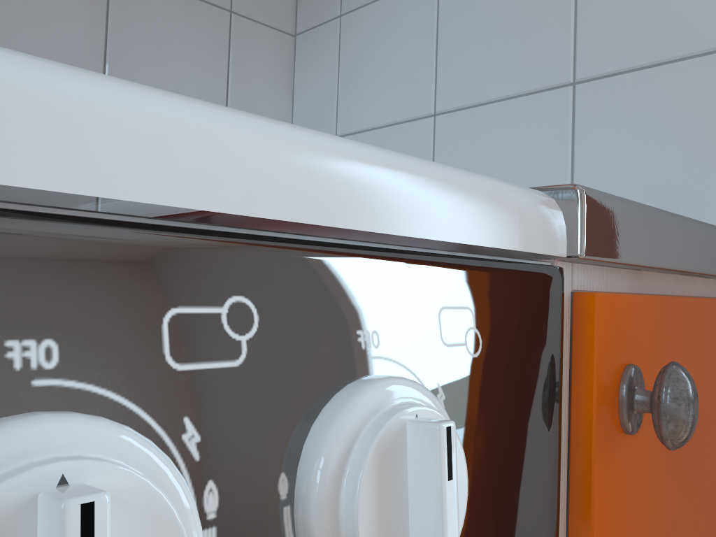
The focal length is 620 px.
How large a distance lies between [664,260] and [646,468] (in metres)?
0.11

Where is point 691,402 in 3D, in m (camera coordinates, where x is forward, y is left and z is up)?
(0.28, -0.16, -0.06)

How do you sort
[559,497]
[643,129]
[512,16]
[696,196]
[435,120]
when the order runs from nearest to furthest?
[559,497] → [696,196] → [643,129] → [512,16] → [435,120]

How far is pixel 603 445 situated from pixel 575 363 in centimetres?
4

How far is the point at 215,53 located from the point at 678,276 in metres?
0.74

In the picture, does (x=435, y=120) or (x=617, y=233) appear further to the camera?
(x=435, y=120)

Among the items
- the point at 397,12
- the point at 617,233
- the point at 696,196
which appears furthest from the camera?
the point at 397,12

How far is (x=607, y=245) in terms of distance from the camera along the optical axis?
0.94 feet

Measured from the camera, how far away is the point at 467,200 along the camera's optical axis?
8.4 inches

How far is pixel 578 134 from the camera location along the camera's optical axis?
0.65 meters

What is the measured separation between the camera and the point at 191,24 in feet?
2.93

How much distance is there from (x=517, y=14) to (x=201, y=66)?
45 cm

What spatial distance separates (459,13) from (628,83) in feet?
0.82

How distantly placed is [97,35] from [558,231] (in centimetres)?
73

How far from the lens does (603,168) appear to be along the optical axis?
63cm

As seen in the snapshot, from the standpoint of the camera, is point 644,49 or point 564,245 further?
point 644,49

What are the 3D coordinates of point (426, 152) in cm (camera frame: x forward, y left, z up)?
(80, -11, 14)

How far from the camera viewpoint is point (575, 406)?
0.28 m

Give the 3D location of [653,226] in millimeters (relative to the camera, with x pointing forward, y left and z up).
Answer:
(325, -165, 19)

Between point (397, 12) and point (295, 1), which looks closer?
point (397, 12)

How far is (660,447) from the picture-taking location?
33 centimetres

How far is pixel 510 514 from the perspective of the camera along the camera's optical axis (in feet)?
0.71

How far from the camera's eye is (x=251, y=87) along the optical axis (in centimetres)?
96
